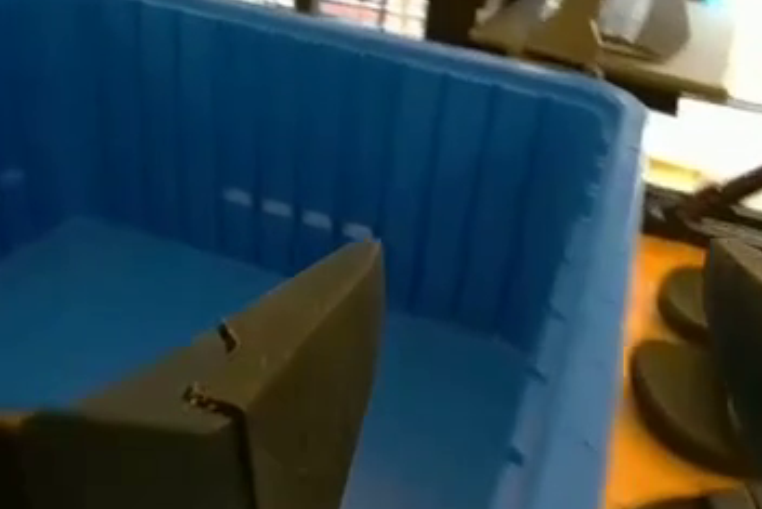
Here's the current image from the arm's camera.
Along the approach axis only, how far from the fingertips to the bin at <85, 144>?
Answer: About 315 mm
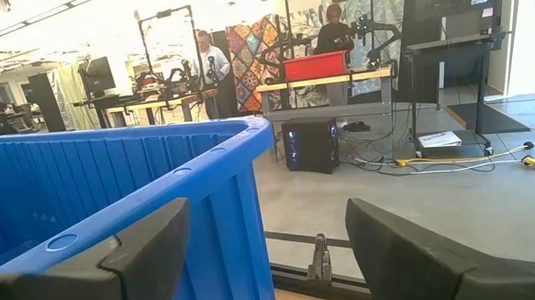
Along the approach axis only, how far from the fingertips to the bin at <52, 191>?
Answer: About 277 mm
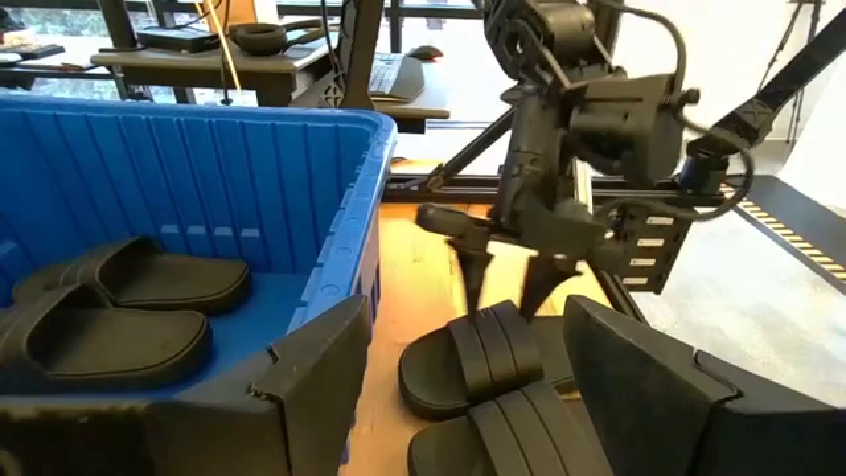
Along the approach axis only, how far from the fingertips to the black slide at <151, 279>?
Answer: About 259 mm
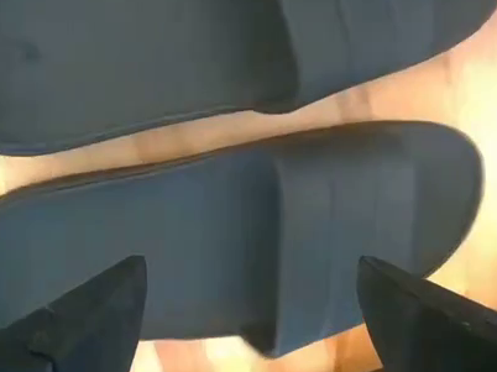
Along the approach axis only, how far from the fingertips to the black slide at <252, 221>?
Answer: About 83 mm
